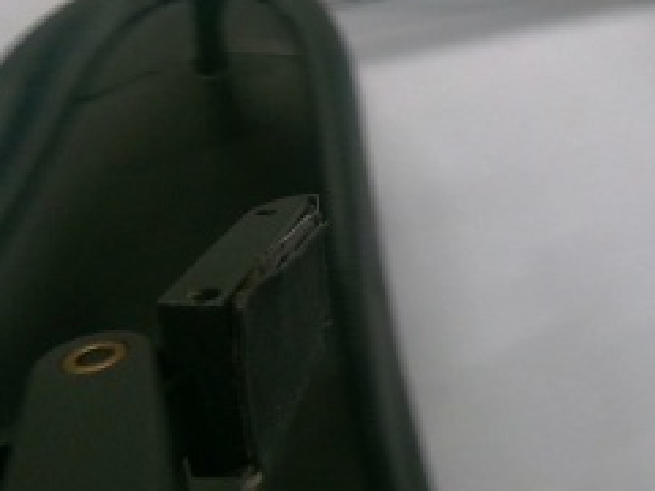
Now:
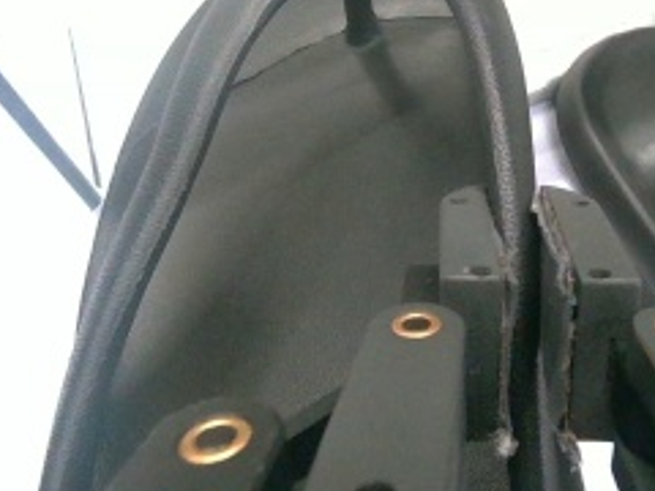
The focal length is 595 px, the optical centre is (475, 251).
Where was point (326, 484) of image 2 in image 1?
on the gripper
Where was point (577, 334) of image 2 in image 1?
moved
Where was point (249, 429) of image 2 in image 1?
on the gripper
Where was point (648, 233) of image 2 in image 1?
out of view
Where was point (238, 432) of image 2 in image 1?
on the gripper
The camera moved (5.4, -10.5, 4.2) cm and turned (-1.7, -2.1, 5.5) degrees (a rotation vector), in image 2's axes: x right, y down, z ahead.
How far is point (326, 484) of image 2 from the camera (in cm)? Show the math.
In image 1: it moves with the camera, so can't triangulate
Estimated depth ≈ 5.3 cm
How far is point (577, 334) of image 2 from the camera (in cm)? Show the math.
In image 1: it moved, so can't triangulate
Estimated depth ≈ 8.4 cm
